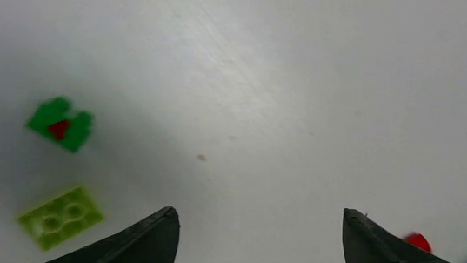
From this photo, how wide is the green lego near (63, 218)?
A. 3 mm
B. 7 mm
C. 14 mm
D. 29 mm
D
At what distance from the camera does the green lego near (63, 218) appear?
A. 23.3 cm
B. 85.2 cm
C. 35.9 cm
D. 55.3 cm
A
